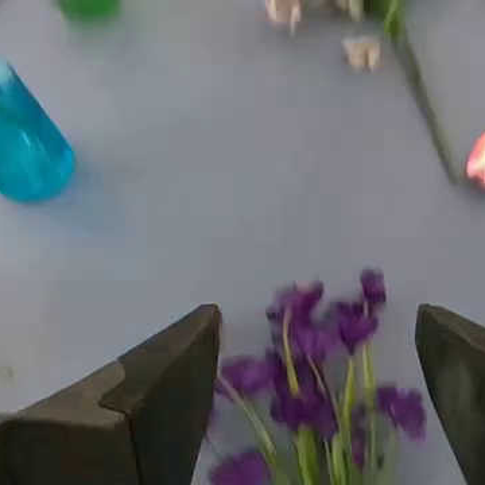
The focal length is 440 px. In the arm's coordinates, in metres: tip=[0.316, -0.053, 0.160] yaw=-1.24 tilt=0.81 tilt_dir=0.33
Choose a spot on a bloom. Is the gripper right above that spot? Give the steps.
Bloom: pixel (315, 391)
Spot straight below the gripper: (299, 397)
Error right in the image: about 0.010 m
Error up in the image: about 0.004 m
Image right, in the arm's axes = (cos(yaw), sin(yaw)) = (cos(-1.24), sin(-1.24)) = (0.325, -0.946)
Image up, in the arm's axes = (-sin(yaw), cos(yaw)) = (0.946, 0.325)
Move = error right * image right + error up * image up = 0.010 * (0.325, -0.946) + 0.004 * (0.946, 0.325) = (0.007, -0.008) m
New position = tip + move = (0.316, -0.053) + (0.007, -0.008) = (0.323, -0.061) m
Length of the move = sqrt(0.007^2 + (-0.008)^2) = 0.011 m
Lined up (within 0.02 m)? 0.011 < 0.02, so yes
